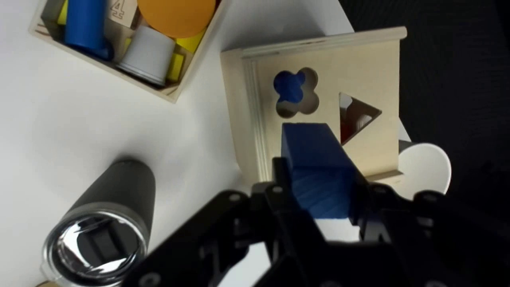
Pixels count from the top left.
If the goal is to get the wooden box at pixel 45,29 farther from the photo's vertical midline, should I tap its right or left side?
Right.
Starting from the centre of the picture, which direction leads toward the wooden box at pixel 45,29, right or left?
Left.
